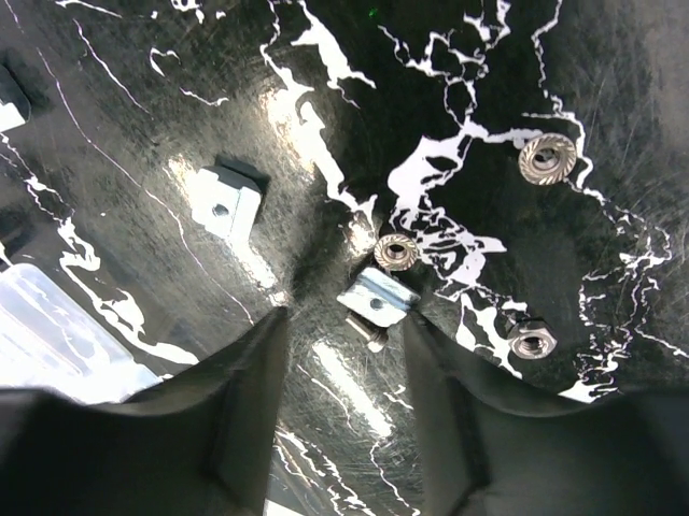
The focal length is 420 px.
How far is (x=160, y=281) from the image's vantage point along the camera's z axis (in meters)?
0.163

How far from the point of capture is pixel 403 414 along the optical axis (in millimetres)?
187

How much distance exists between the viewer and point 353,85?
10.7 cm

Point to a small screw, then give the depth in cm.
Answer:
(364, 331), 15.9 cm

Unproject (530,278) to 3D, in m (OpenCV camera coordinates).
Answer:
(0.057, 0.005, 0.133)

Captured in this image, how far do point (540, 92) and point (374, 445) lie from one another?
17.2 centimetres

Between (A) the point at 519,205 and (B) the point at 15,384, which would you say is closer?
(A) the point at 519,205

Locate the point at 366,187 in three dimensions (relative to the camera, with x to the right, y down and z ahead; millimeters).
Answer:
(5, -22, 124)

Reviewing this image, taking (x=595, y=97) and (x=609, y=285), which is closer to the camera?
(x=595, y=97)

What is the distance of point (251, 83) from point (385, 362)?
11.2 centimetres

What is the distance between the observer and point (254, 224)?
5.46 inches

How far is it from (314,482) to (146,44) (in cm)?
22.7

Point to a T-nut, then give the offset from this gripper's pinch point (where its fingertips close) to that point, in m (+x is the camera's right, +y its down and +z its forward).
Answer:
(377, 298), offset (0.012, -0.007, -0.004)

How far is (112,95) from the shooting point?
0.394 ft

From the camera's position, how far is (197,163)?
129 millimetres

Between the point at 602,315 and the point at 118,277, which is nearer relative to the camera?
the point at 602,315

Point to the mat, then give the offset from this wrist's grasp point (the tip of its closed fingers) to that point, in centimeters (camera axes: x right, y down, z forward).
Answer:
(538,65), offset (4.6, -6.5, -5.2)

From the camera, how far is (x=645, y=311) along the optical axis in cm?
13.2

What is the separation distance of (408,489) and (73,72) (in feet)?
0.771

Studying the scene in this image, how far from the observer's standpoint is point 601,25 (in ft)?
0.297
